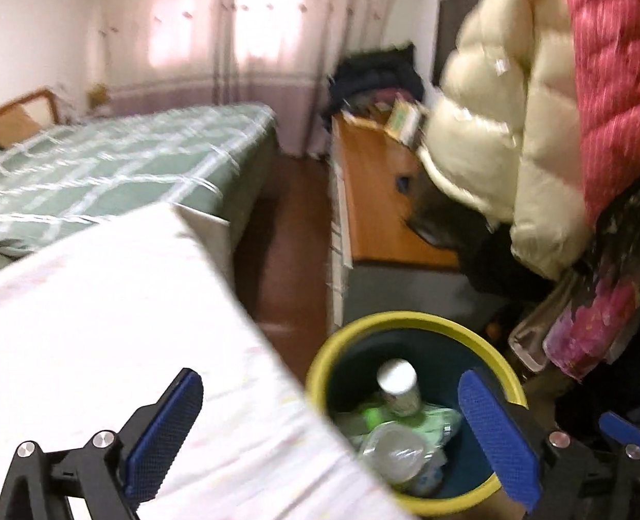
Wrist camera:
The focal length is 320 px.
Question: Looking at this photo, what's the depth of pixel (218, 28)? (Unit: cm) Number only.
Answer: 220.8

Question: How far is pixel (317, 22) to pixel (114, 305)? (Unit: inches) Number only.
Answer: 114.5

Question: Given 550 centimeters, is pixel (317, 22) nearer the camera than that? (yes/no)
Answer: yes

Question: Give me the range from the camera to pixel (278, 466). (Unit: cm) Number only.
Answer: 17.7

